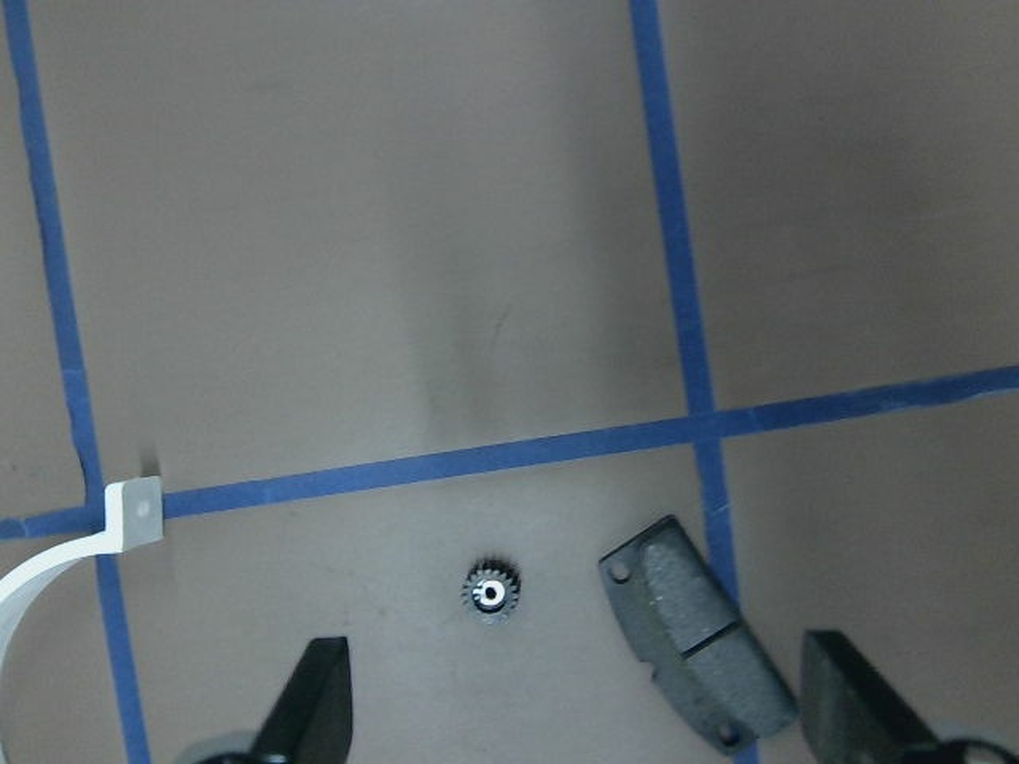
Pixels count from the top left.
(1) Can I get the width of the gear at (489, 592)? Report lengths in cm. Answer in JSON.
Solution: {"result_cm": 2.2}
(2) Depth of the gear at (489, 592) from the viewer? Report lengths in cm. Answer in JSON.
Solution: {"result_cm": 28.6}
